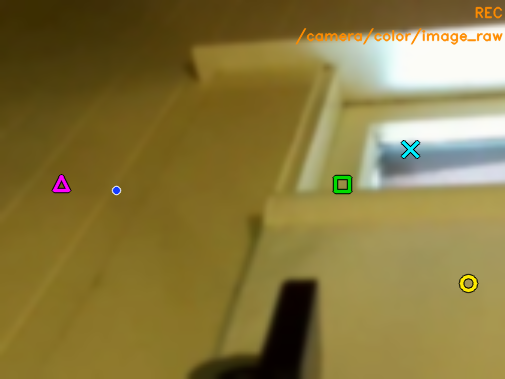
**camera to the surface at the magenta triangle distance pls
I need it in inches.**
~28.8 in

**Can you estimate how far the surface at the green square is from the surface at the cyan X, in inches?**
~5.2 in

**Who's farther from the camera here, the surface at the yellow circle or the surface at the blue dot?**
The surface at the blue dot

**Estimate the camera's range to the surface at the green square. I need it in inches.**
~28.4 in

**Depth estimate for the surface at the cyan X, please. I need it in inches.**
~32.2 in

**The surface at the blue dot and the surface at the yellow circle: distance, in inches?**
~13.4 in

